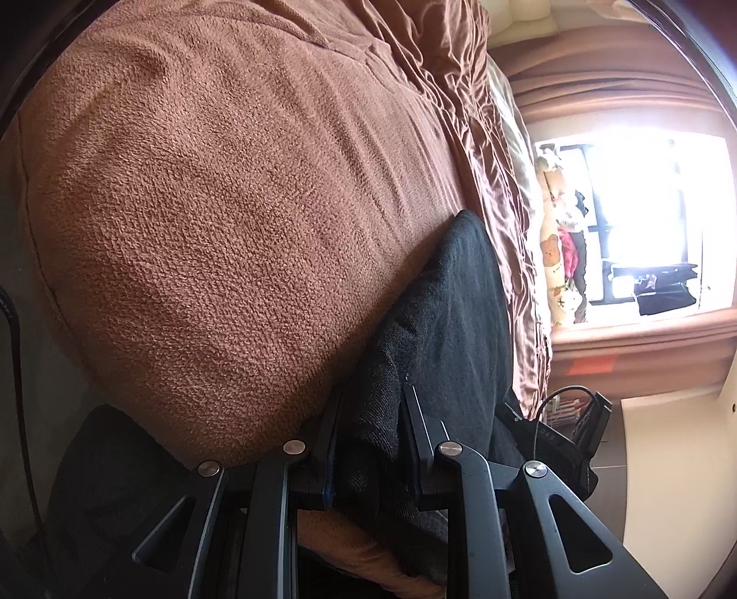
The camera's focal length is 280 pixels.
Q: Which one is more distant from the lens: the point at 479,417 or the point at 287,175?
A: From the camera's viewpoint, the farther of the point at 479,417 and the point at 287,175 is the point at 479,417.
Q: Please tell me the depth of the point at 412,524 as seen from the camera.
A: The depth of the point at 412,524 is 3.8 inches.
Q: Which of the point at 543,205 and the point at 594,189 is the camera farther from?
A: Of the two, the point at 543,205 and the point at 594,189, the farther is the point at 594,189.
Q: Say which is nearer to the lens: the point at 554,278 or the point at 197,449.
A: Depth-wise, of the point at 554,278 and the point at 197,449, the nearer is the point at 197,449.
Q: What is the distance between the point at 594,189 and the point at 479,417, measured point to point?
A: Between the point at 594,189 and the point at 479,417, the distance is 99.0 inches.
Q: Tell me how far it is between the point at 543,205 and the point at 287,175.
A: The direct distance between the point at 543,205 and the point at 287,175 works out to 68.3 inches.
